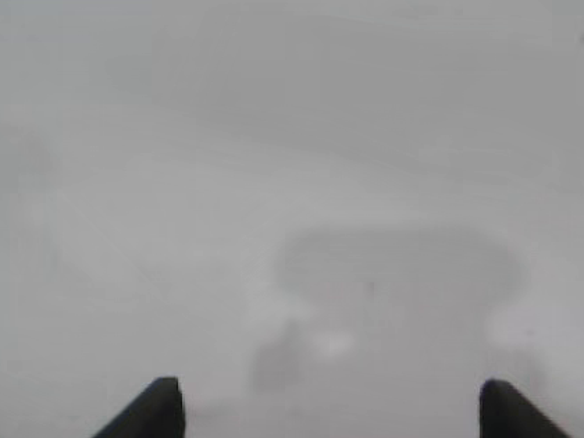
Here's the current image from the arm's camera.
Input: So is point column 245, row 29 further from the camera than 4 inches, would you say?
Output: yes
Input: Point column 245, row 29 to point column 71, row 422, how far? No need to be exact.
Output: around 6 inches
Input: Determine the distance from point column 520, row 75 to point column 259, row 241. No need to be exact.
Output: around 4 inches
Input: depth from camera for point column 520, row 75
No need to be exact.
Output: around 10 inches
